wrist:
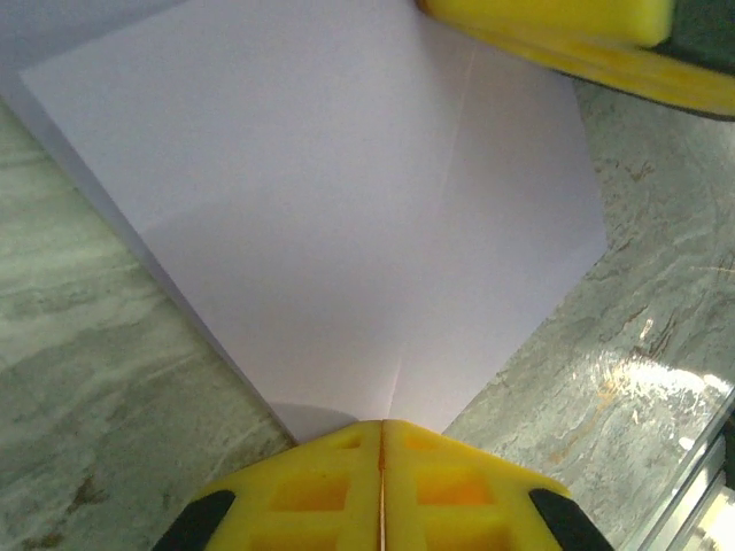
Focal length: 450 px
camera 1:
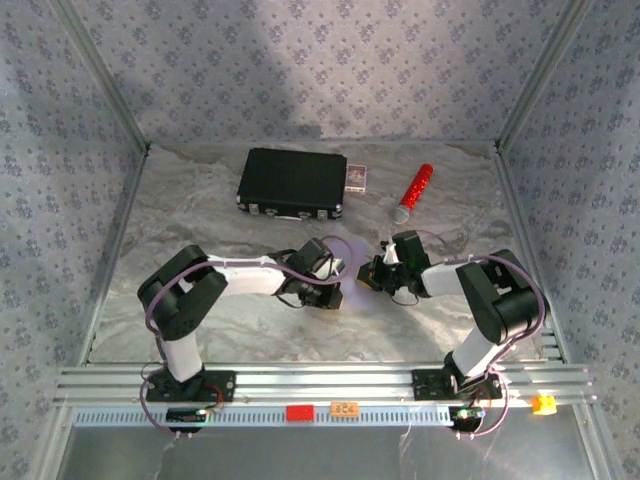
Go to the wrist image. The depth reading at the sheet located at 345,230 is 81 mm.
